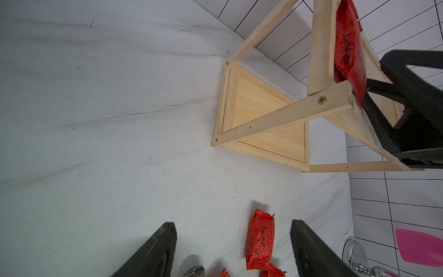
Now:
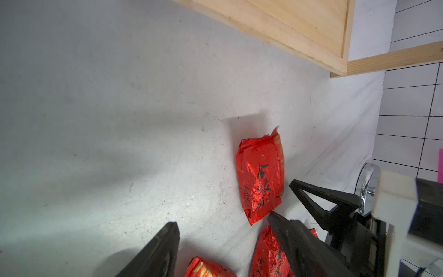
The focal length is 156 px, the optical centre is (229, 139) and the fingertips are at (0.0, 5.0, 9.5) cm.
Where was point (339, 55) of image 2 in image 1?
[303, 162]
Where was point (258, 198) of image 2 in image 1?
[257, 246]
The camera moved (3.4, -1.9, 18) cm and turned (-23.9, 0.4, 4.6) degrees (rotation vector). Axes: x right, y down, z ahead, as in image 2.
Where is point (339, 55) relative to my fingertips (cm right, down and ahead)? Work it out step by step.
Same point in image 1: (303, 162)
Lens distortion: small
With the camera's turn undone = (303, 162) rotated by (23.9, -0.4, -4.6) degrees = (303, 89)
Shift in x = 303 − 339 = -36 px
Pixels from centre = 303 − 229 = 74 px
Depth = (focal length × move right − pixels from centre × move ahead) / shift = (156 × 3.4 − 74 × 18) / (-36) = (530.4 − 1332) / (-36) = -801.6 / (-36) = 22.3 cm
Right of the camera ≈ 15.8 cm
Down from the camera ≈ -11.2 cm
From the fingertips = (right, down, depth) − fingertips = (15.8, -11.2, 22.3) − (0.0, 5.0, 9.5) = (15.8, -16.2, 12.8) cm
Would closing now pinch that exact spot? no
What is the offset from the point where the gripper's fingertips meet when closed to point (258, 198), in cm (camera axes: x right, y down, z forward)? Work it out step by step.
Same point in image 1: (257, 246)
Lens distortion: small, but non-square pixels can throw off triangulation
Estimated depth ≈ 15.9 cm
Right of the camera ≈ 3.0 cm
Down from the camera ≈ 5.7 cm
From the fingertips = (right, down, depth) − fingertips = (3.0, 5.7, 15.9) − (0.0, 5.0, 9.5) = (3.0, 0.7, 6.4) cm
Would closing now pinch that exact spot? no
